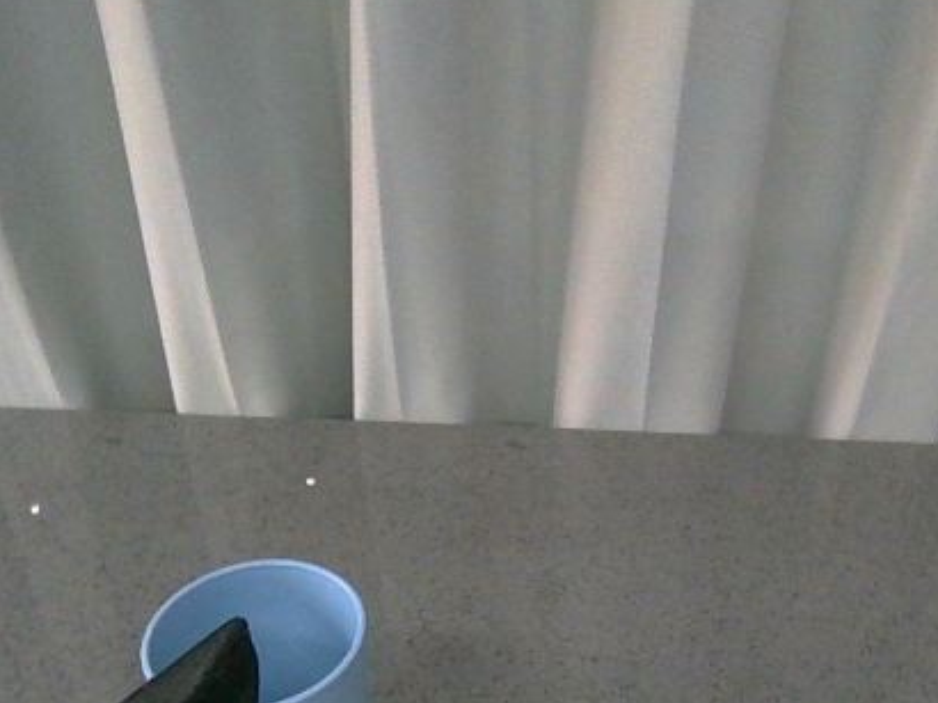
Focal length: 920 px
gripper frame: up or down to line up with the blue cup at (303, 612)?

down

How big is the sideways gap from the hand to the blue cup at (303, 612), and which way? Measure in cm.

left: 10.7

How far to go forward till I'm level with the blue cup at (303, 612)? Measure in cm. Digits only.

21.6

